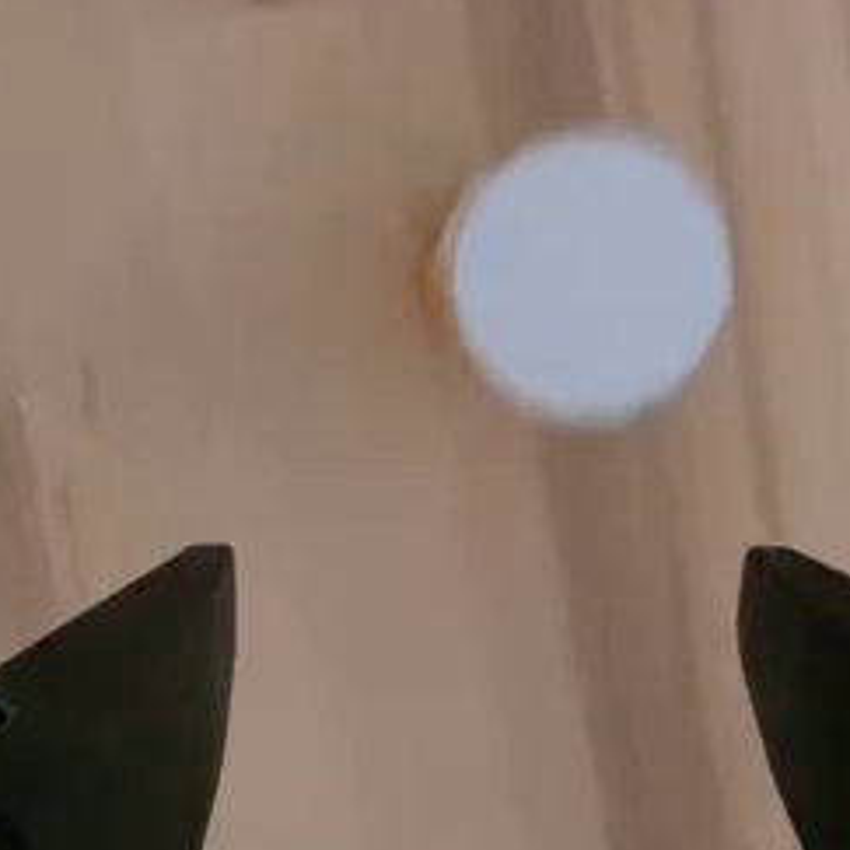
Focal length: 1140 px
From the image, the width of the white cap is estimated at forty-seven millimetres.
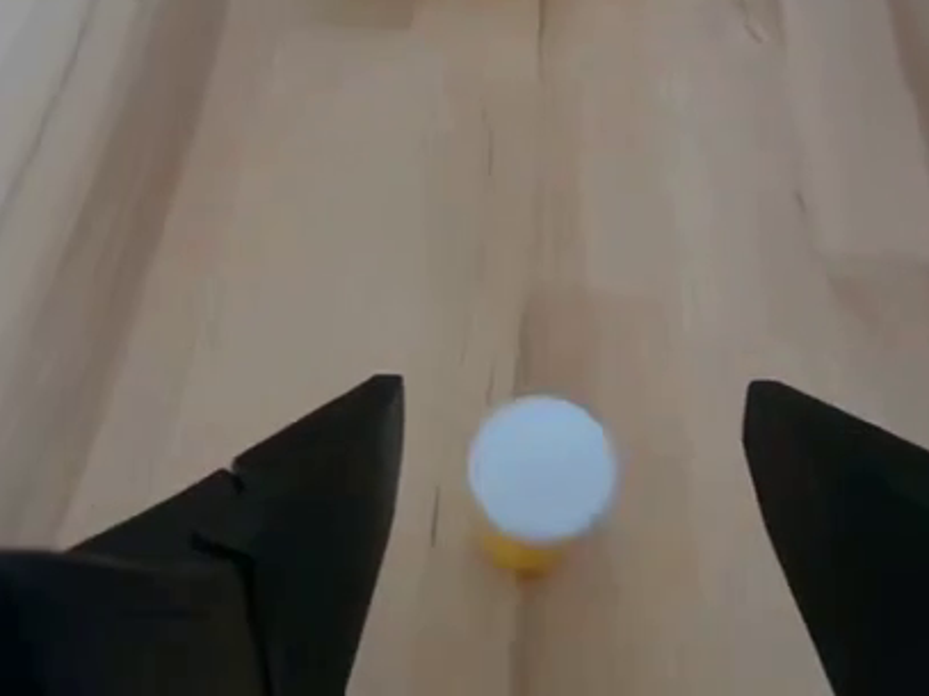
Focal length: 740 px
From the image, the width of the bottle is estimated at twenty-six millimetres.
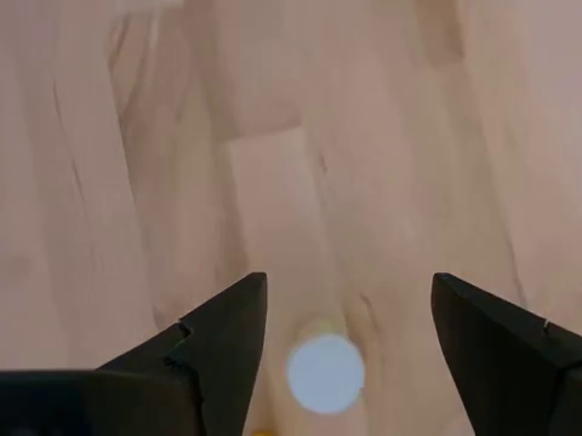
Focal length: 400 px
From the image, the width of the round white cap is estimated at twenty-six millimetres.
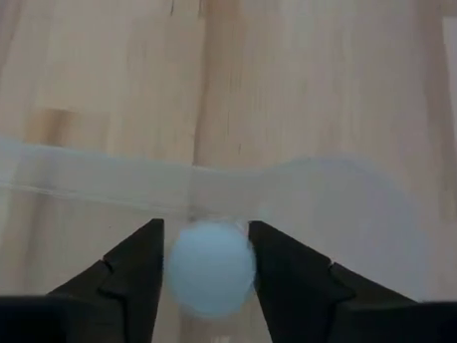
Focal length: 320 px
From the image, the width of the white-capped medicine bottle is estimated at twenty-six millimetres.
